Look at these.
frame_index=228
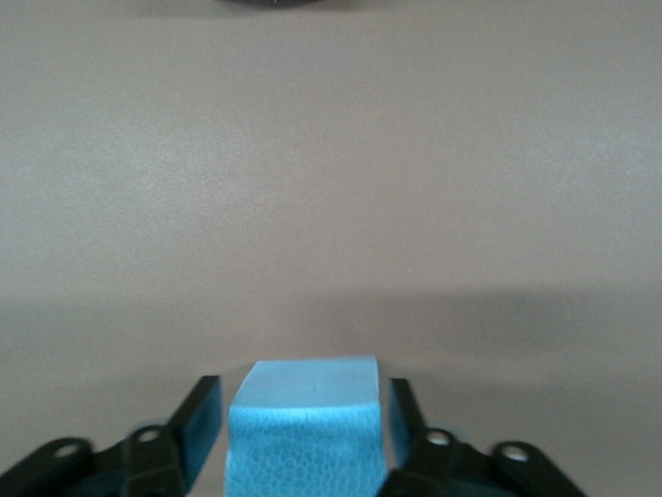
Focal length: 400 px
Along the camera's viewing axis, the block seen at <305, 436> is 13.3 cm out.
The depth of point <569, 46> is 19.2 cm.
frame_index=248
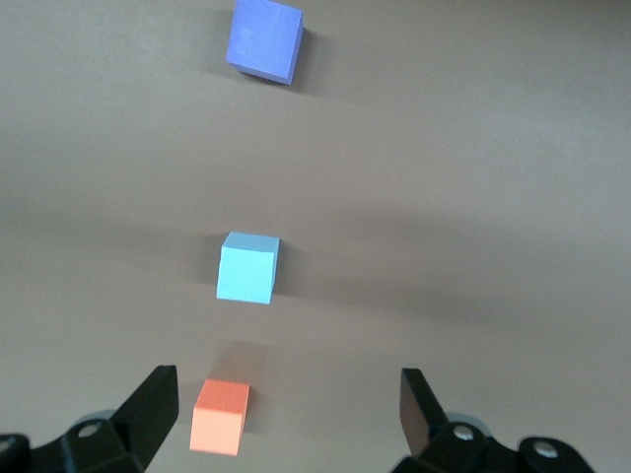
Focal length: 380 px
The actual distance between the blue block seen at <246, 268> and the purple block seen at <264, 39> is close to 22.6 cm.
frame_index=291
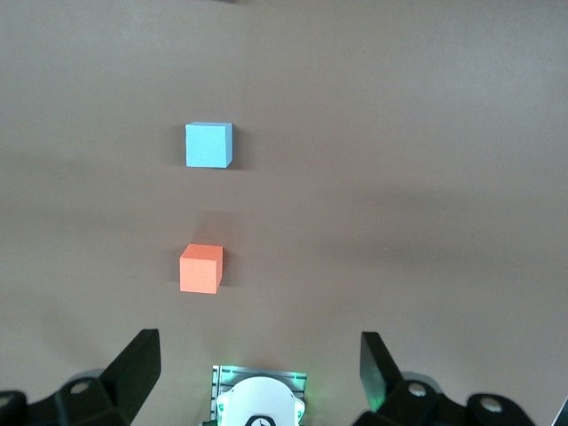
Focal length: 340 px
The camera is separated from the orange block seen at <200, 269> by 56.8 cm.
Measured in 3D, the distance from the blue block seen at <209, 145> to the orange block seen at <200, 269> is 20.7 cm.
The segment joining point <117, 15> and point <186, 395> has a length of 71.6 cm.
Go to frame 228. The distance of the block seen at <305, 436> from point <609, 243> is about 16.9 cm.
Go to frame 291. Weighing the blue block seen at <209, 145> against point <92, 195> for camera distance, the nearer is the blue block seen at <209, 145>.
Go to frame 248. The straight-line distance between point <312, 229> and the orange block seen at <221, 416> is 25.7 cm.
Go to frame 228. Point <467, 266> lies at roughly 19.6 cm from the camera.
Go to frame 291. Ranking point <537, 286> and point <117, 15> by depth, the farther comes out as point <537, 286>.
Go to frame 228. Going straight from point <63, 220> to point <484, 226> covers 21.0 cm.
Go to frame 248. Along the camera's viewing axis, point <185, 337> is 50.0 cm out.
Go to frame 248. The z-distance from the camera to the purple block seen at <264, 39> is 35.2 cm.
